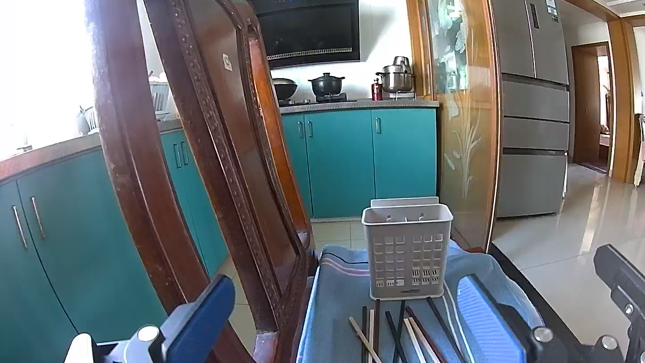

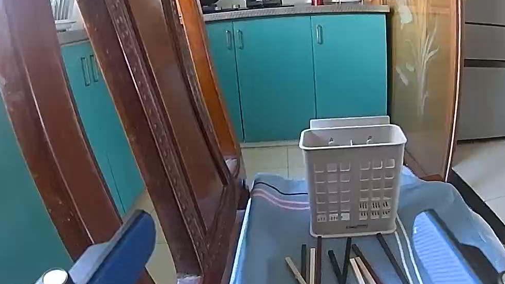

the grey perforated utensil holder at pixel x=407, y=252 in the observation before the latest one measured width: 13.1 cm
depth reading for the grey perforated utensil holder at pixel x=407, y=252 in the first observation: 42.2 cm
